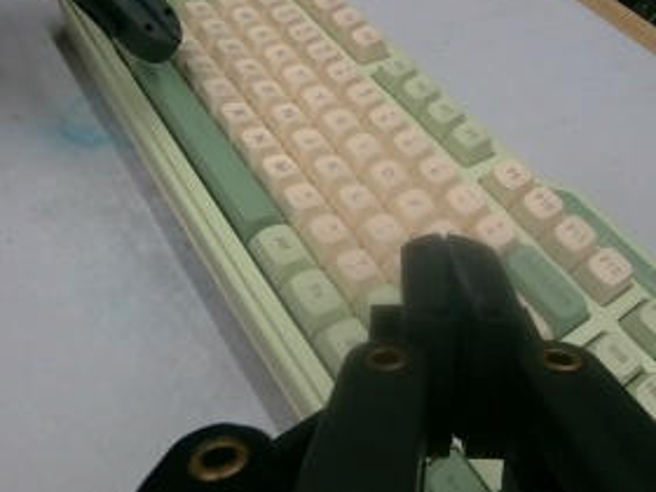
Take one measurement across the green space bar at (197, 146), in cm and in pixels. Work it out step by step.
Real size ≈ 1.7 cm
Edge pixels: (185, 155), (220, 131)
Size in the image = √((220 - 185)² + (155 - 131)²) = 42 px
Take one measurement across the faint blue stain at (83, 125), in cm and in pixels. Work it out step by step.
Real size ≈ 1.8 cm
Edge pixels: (66, 138), (97, 117)
Size in the image = √((97 - 66)² + (138 - 117)²) = 37 px
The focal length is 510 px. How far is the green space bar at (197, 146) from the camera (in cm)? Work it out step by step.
Distance = focal length · real size / size in the image = 510 · 1.7 / 42 = 20.6 cm
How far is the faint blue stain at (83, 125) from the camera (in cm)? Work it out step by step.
Distance = focal length · real size / size in the image = 510 · 1.8 / 37 = 24.8 cm
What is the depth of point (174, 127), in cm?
21.7
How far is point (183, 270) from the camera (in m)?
0.204
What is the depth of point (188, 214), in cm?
19.8
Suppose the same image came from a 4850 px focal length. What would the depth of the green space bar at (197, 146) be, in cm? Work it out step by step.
Distance = focal length · real size / size in the image = 4850 · 1.7 / 42 = 196.3 cm
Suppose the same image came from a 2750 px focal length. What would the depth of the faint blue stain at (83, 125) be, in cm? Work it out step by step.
Distance = focal length · real size / size in the image = 2750 · 1.8 / 37 = 133.8 cm
